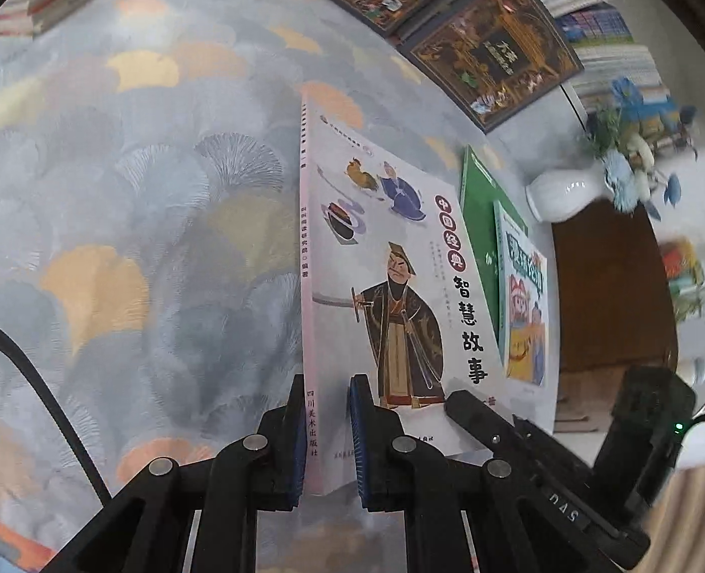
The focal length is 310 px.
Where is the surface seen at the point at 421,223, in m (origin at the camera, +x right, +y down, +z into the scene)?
(0.053, -0.049, 0.229)

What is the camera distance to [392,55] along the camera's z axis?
31.6cm

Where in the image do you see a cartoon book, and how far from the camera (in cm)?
(526, 316), 30.7 cm

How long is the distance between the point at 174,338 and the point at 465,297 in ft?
0.666

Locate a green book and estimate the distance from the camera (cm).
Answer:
[477, 230], 28.3 cm

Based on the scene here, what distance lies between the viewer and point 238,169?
149 mm

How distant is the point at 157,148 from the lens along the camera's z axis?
122 mm

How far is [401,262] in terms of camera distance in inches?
7.95

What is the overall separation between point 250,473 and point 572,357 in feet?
1.794

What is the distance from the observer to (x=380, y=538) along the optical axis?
0.489 feet

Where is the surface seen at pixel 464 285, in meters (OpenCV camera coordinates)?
(0.090, -0.001, 0.237)

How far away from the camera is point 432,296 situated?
0.210 metres

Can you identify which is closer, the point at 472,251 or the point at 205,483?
the point at 205,483

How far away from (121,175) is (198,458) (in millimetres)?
134

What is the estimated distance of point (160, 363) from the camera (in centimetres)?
10.7

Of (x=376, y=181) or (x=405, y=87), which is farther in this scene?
(x=405, y=87)

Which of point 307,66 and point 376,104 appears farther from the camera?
point 376,104

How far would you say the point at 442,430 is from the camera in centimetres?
17.7

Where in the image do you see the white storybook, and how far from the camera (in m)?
(384, 294), 0.182 m

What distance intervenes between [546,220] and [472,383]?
0.426m

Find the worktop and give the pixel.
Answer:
[133, 220]
